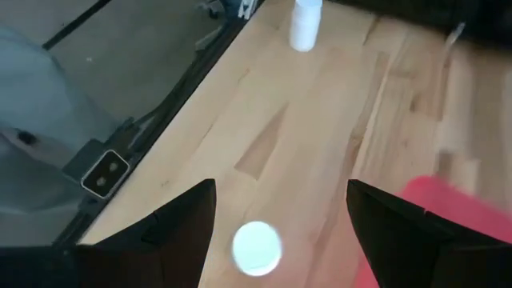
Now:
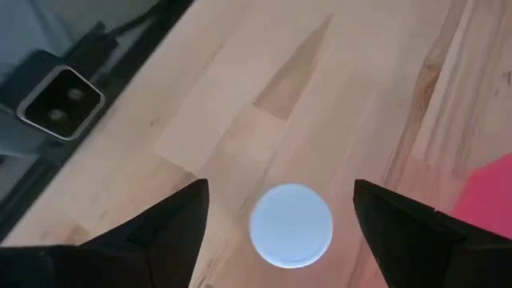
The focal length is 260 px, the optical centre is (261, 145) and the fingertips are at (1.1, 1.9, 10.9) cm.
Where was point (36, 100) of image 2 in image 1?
[91, 173]
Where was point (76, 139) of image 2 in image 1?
[108, 197]
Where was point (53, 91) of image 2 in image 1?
[100, 166]
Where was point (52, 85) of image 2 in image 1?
[101, 162]
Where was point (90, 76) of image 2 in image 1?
[122, 153]
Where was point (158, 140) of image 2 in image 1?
[166, 194]
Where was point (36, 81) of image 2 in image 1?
[92, 160]
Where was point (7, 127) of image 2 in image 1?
[71, 192]
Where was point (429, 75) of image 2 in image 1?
[354, 143]
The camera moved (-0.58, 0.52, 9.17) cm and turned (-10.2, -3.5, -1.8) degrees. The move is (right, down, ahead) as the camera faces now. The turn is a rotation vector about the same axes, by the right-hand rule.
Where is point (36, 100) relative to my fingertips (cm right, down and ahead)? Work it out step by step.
In image 1: (91, 173)
Lens distortion: small
Without the rotation = (91, 173) rotated by (10.2, 3.5, 1.8) degrees = (113, 121)
Shift in x = 113 − 36 = 77 px
Pixels from centre = 113 − 261 = -148 px
Depth = (focal length × move right − pixels from centre × move ahead) / shift = (260 × (-0.58) − (-148) × 9.17) / 77 = (-150.8 − (-1357.16)) / 77 = 1206.36 / 77 = 15.7 cm
Right of the camera ≈ -13.8 cm
Down from the camera ≈ -2.7 cm
From the fingertips = (right, down, depth) − fingertips = (-13.8, -2.7, 15.7) − (1.1, 1.9, 10.9) = (-14.9, -4.6, 4.8) cm
Between the fingers? no
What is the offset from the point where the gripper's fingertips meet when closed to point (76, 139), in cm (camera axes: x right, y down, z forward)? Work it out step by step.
In image 1: (108, 197)
Lens distortion: small
Without the rotation = (108, 197) rotated by (10.2, 3.5, 1.8) degrees = (130, 145)
Shift in x = 130 − 76 = 54 px
Pixels from centre = 130 − 261 = -131 px
Depth = (focal length × move right − pixels from centre × move ahead) / shift = (260 × (-0.58) − (-131) × 9.17) / 54 = (-150.8 − (-1201.27)) / 54 = 1050.47 / 54 = 19.5 cm
Right of the camera ≈ -14.1 cm
Down from the camera ≈ -0.4 cm
From the fingertips = (right, down, depth) − fingertips = (-14.1, -0.4, 19.5) − (1.1, 1.9, 10.9) = (-15.2, -2.3, 8.6) cm
Between the fingers? no
